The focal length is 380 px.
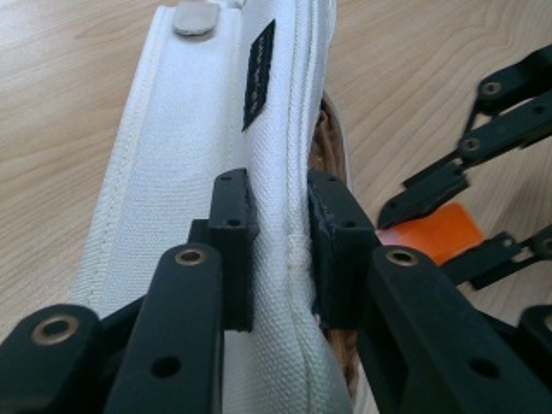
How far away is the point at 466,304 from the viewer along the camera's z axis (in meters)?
0.064

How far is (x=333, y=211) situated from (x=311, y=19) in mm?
84

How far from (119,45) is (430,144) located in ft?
0.673

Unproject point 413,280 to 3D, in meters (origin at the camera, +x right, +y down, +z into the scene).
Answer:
(0.025, 0.013, 0.070)

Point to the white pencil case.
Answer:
[232, 130]

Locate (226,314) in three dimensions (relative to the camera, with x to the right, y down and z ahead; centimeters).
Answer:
(-1.1, 2.5, 8.5)

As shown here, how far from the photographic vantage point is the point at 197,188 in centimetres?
17.2

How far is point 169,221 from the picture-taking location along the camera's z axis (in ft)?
0.538

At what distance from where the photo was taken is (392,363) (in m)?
0.071

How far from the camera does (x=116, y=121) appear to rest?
0.196m

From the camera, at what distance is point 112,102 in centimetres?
20.2

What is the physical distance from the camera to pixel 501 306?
0.656 feet

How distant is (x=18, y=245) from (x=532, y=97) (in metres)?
0.220

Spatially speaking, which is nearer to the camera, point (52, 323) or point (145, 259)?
point (52, 323)

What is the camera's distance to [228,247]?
0.082m

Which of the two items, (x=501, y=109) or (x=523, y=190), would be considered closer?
(x=501, y=109)

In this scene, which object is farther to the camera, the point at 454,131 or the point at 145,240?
the point at 454,131

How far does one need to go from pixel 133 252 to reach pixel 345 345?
9.5cm
